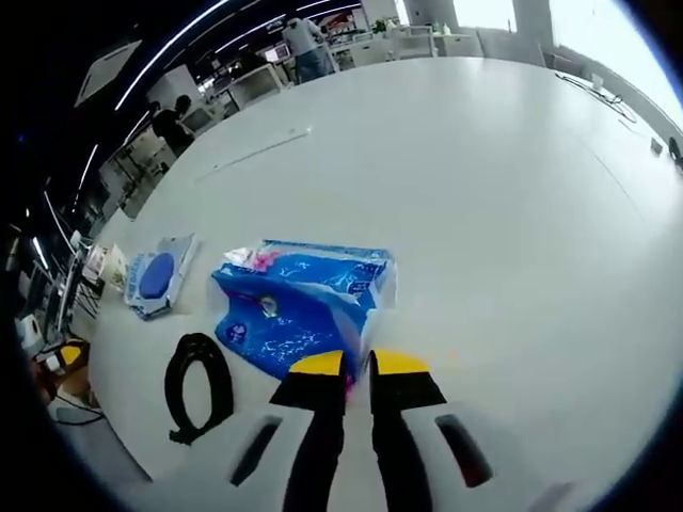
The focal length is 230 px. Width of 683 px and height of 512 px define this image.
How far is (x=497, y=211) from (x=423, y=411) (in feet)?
0.602

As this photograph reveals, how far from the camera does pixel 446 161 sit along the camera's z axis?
0.228 metres

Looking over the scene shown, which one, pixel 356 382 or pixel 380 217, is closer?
pixel 356 382

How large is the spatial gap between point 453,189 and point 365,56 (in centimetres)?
298.8

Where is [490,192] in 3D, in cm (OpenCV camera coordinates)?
(13.8, -5.6, 18.8)

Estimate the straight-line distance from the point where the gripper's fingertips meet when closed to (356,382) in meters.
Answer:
0.034

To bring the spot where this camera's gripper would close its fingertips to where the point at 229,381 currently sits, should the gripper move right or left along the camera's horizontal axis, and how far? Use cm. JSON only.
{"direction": "left", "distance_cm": 11.4}

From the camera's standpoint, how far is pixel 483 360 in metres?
0.115

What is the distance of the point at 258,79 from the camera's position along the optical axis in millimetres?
1421

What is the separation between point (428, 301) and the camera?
151mm

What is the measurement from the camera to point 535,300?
123mm

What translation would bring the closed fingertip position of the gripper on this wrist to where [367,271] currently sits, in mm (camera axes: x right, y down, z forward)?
(0, -40, 25)

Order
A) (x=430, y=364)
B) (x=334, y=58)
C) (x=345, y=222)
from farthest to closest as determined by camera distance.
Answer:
(x=334, y=58) > (x=345, y=222) > (x=430, y=364)

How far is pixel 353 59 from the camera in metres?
2.078

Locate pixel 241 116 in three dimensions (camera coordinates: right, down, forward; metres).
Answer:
(-0.441, -0.533, 0.716)

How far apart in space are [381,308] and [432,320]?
3.8 centimetres

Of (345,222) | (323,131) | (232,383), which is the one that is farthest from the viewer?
(323,131)

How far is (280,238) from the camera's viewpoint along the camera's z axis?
0.228 meters

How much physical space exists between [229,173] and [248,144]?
117mm

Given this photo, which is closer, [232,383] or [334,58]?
[232,383]

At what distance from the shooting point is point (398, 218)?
0.201 m

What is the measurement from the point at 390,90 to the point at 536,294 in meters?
0.502

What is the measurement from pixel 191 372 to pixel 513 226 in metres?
0.340

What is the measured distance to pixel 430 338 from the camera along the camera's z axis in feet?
0.445

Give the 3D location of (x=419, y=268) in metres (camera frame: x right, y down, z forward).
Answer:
(0.053, 0.015, 0.167)

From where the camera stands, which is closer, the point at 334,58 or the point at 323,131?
the point at 323,131

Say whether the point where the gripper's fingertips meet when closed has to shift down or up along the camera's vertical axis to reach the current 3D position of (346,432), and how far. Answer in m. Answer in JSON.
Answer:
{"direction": "down", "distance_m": 0.065}
